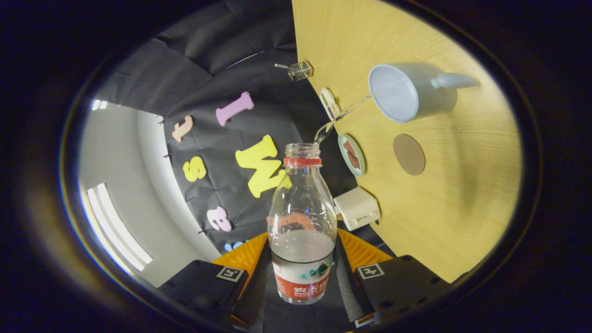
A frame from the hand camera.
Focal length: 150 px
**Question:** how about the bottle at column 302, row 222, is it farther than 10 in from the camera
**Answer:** no

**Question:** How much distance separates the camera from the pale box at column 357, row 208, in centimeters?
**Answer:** 53 cm

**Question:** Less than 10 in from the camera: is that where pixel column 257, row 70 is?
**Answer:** no

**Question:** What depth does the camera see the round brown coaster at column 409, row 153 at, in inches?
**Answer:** 9 in

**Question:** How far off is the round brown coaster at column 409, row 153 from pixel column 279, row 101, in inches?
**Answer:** 31 in

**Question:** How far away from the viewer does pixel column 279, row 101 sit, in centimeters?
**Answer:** 79 cm

